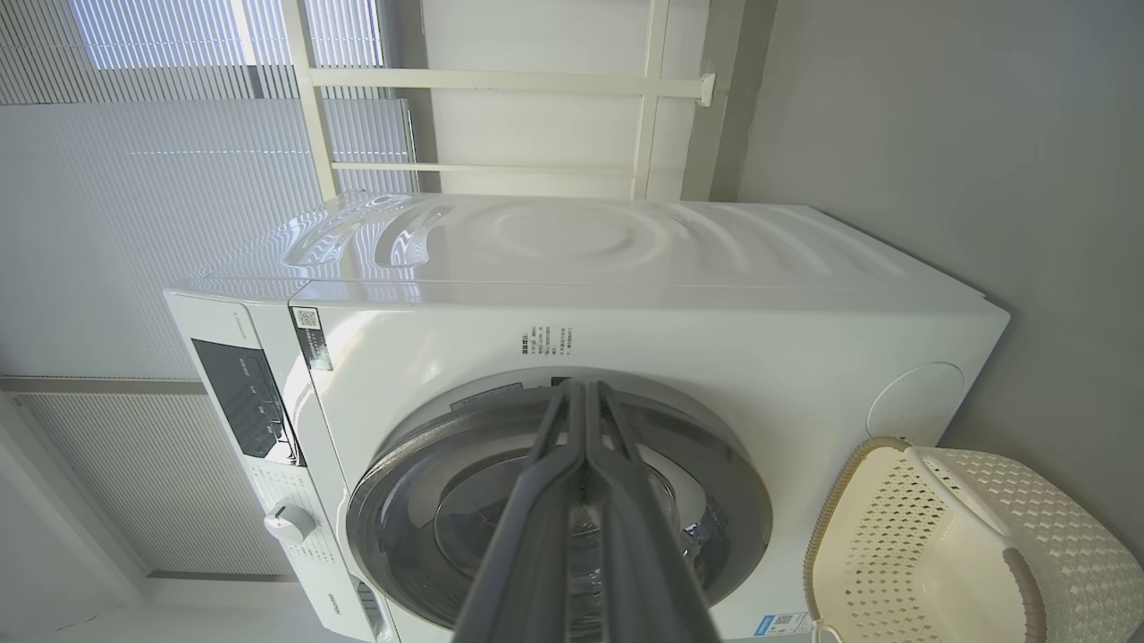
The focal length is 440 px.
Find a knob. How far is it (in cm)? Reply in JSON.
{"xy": [289, 523], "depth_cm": 47.8}
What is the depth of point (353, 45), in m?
1.00
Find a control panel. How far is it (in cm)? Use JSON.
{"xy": [245, 398], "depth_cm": 41.9}
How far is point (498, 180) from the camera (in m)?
1.17
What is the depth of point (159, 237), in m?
1.24
